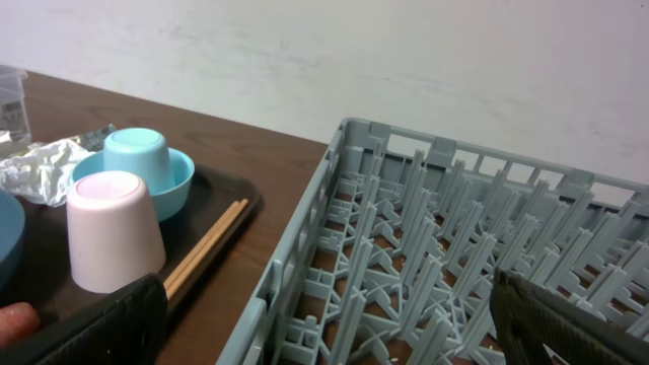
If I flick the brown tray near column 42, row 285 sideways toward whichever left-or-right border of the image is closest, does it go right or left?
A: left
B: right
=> A: left
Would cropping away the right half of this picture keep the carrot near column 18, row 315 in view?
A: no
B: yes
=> B: yes
